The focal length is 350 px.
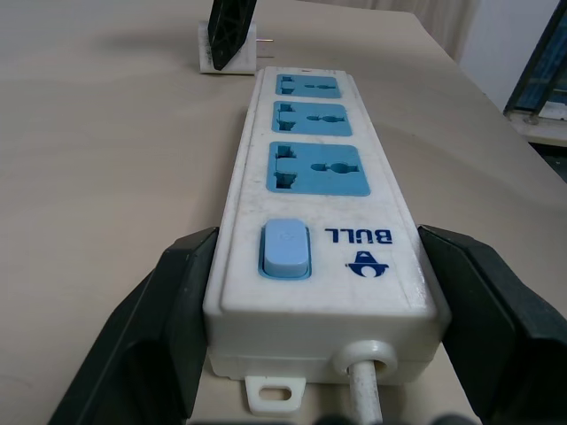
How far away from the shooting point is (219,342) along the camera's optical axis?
0.269 feet

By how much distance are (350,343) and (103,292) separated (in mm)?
80

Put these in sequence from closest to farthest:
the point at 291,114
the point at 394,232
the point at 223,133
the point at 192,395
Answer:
the point at 192,395, the point at 394,232, the point at 291,114, the point at 223,133

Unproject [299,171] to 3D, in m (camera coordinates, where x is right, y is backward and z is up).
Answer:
(0.005, -0.117, 0.014)

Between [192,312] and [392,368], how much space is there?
0.162 ft

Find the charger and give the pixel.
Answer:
(204, 55)

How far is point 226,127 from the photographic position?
0.677ft

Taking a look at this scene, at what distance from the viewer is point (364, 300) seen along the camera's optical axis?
0.255 ft

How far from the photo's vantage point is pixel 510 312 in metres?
0.061

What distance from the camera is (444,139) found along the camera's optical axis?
0.216 metres

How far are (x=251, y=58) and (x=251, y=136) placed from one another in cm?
14.2

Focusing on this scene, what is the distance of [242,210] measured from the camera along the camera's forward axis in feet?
0.331

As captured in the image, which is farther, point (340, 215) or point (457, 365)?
point (340, 215)

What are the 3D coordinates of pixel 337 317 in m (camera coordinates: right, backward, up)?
(0.012, -0.076, -0.023)

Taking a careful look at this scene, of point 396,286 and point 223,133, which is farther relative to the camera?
point 223,133

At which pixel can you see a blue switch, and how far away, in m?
[285,247], 0.084 m

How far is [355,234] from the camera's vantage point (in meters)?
0.094

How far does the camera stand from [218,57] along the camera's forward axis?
246 mm

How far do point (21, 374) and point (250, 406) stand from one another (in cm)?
6.1
